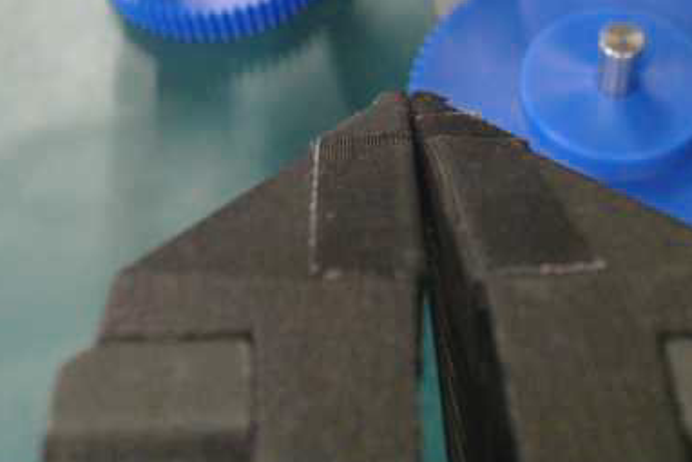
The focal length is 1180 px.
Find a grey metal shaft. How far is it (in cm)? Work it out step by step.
Location: (622, 40)
Opposite edges: (622, 22), (622, 95)
Apparent size = 95 - 22 = 73 px
Actual size ≈ 2.1 cm
Distance = focal length * actual size / apparent size = 1180 * 2.1 / 73 = 33.9 cm
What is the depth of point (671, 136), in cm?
32.8
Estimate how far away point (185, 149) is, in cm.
41.8
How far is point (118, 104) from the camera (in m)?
0.433
